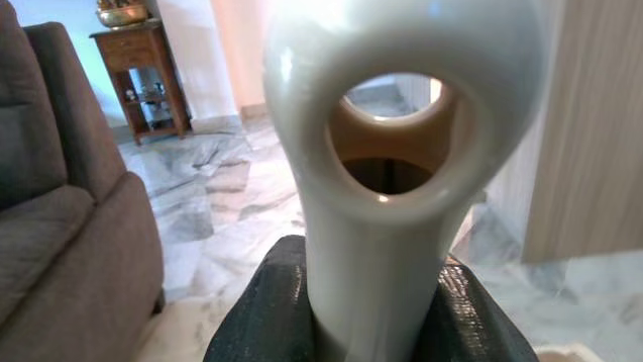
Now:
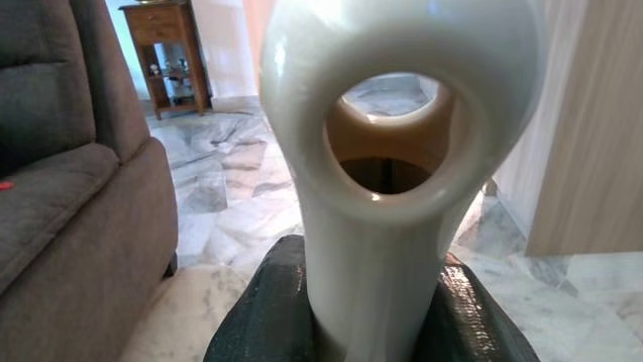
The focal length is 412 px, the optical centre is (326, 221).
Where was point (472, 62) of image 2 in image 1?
on the gripper
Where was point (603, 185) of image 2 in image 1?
[594, 187]
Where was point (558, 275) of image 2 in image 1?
[556, 281]
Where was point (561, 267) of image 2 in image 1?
[559, 272]
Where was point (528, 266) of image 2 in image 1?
[525, 274]
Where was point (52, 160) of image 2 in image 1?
[21, 208]
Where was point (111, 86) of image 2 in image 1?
[80, 124]
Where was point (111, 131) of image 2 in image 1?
[84, 171]
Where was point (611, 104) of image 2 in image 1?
[595, 107]
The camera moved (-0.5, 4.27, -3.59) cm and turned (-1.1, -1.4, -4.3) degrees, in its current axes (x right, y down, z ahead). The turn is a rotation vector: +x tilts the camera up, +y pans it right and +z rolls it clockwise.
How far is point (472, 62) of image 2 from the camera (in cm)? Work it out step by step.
In image 1: it moves with the camera, so can't triangulate
Depth ≈ 5.2 cm
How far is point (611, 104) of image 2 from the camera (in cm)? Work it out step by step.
In image 1: (595, 107)
Lens distortion: small
With the camera's turn undone = (595, 107) rotated by (1.1, 1.4, 4.3) degrees = (619, 118)
Disparity in y = 118 - 104 = 14 px
Pixels from centre = 118 - 221 = -103 px
Depth = (focal length · move down - pixels from centre · move ahead) / disparity = (412 · 4.27 - (-103) · (-3.59)) / 14 = (1759.24 - 369.77) / 14 = 1389.47 / 14 = 99.2 cm
